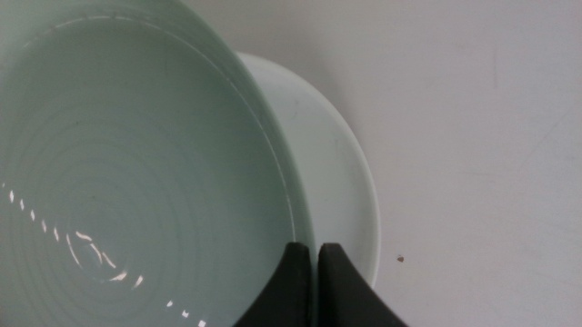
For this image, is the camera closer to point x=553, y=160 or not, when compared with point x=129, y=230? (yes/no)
no
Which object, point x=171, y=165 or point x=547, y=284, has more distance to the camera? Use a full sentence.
Of the two, point x=171, y=165 and point x=547, y=284, the farther is point x=547, y=284.
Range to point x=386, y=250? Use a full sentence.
The camera sees point x=386, y=250 at a depth of 21.3 cm.
